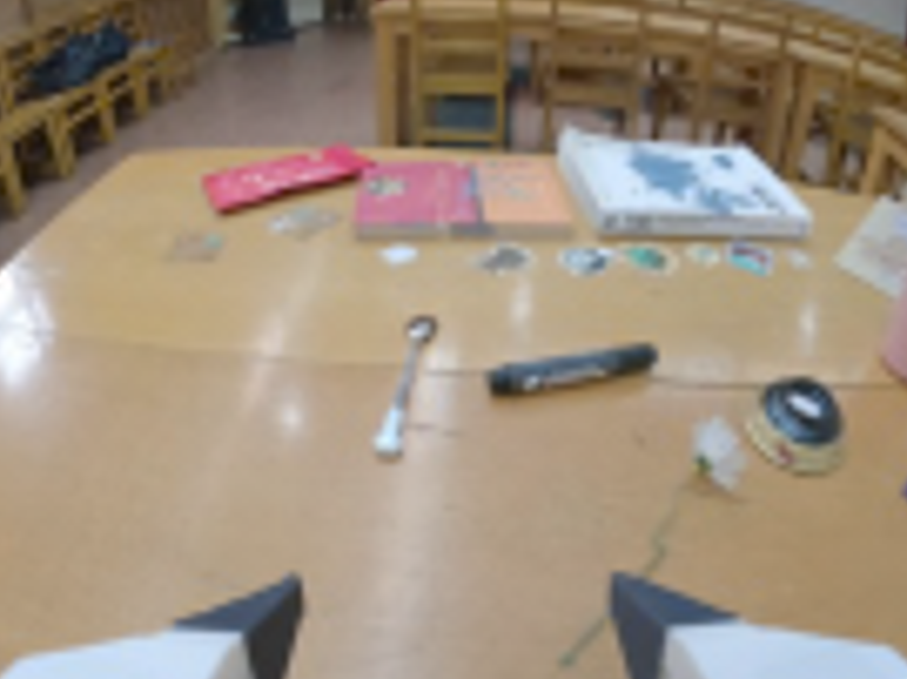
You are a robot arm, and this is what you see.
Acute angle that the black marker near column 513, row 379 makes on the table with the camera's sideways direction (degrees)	12 deg
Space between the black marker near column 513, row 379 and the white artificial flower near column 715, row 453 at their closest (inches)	3.4 inches
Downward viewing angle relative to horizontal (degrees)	40 deg
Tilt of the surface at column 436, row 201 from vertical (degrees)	90 deg
